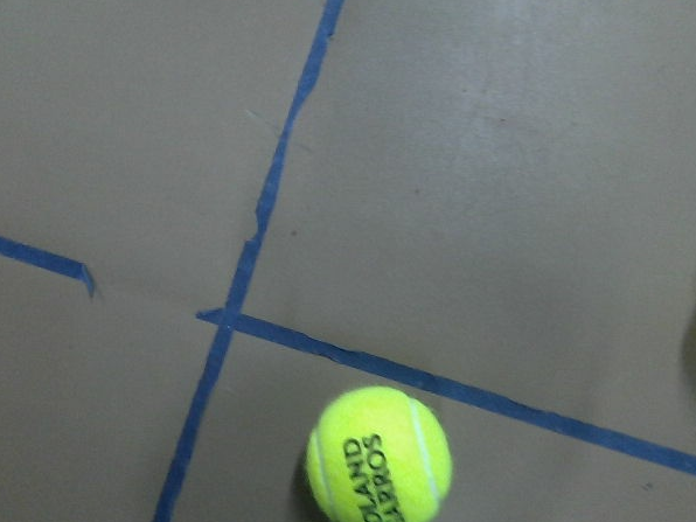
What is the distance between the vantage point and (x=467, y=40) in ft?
1.06

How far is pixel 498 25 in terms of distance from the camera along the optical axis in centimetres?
32.4

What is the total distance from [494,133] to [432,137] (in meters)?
0.04

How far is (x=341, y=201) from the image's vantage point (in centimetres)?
31.4

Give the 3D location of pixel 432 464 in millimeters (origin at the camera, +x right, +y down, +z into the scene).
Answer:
(38, 92, 243)

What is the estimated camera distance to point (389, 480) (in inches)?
9.20

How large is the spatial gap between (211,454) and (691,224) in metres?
0.30

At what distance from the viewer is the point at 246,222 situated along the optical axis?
1.034 feet

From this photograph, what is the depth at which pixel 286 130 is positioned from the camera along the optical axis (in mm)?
321

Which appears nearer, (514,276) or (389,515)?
(389,515)

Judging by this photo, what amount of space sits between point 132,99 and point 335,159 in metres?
0.13

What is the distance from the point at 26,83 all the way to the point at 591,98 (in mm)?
340

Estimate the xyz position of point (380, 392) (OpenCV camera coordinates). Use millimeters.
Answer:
(15, 64, 260)

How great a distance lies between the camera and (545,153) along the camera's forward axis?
313 mm

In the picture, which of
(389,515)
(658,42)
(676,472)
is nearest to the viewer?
(389,515)

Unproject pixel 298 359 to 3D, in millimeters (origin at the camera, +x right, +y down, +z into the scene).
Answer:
(-28, 55, 304)

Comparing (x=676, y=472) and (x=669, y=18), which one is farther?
(x=669, y=18)

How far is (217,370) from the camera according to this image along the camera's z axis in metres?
0.30

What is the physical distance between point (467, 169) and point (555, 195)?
52 mm

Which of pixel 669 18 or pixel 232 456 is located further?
pixel 669 18

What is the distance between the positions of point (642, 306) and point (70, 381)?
32.6cm

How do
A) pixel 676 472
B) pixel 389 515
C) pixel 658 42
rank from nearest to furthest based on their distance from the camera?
pixel 389 515
pixel 676 472
pixel 658 42

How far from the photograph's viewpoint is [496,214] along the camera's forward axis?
0.31 m
